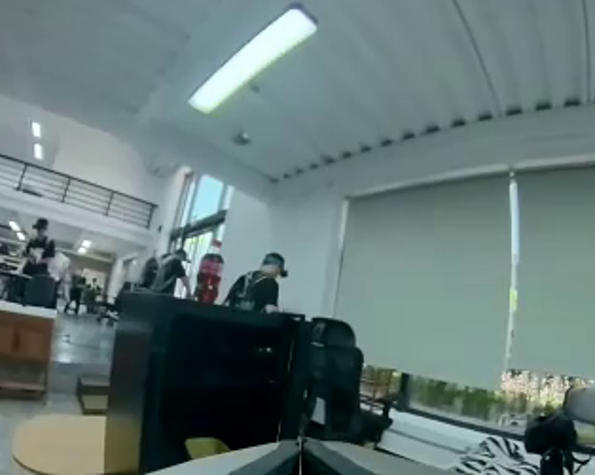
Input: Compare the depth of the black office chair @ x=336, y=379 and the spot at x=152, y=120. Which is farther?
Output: the spot at x=152, y=120
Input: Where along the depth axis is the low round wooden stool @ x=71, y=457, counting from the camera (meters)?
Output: 0.608m
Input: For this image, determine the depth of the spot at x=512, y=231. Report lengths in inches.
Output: 80.5in
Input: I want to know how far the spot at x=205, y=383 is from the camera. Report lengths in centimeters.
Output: 58.0cm
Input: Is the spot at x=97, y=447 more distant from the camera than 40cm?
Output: yes
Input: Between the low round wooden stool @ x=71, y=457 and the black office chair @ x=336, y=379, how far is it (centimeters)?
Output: 127.5cm
